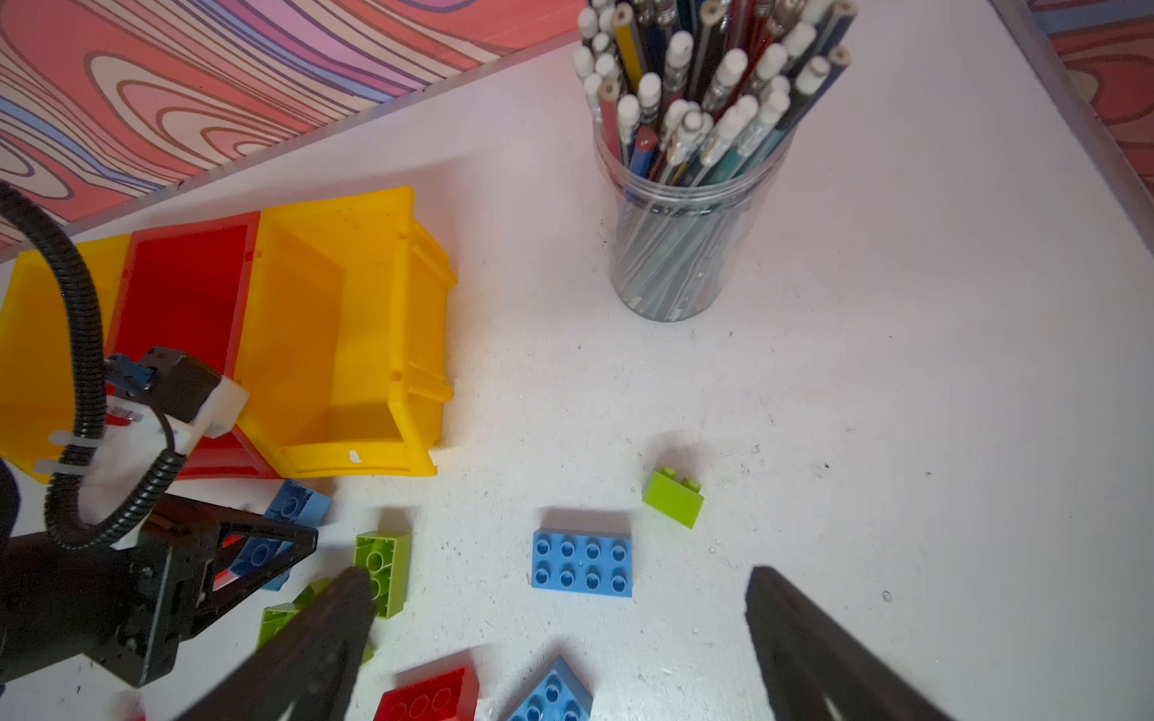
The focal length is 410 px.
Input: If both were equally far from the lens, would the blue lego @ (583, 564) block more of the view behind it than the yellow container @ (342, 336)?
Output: no
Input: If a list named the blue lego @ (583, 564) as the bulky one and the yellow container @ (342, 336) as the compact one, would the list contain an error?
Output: yes
